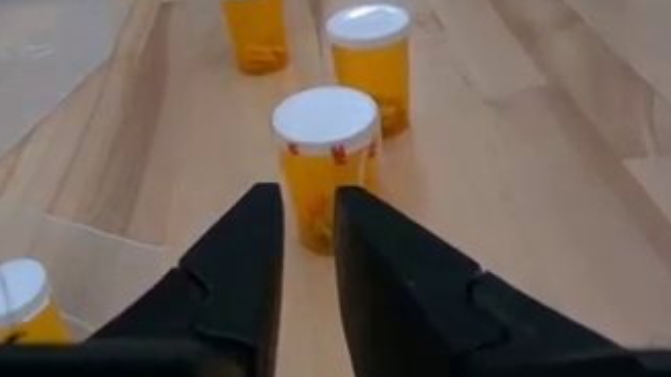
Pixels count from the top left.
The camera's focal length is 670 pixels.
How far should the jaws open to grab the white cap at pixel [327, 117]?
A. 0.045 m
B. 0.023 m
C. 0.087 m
A. 0.045 m
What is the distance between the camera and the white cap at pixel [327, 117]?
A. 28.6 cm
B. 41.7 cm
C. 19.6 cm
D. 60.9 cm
A. 28.6 cm
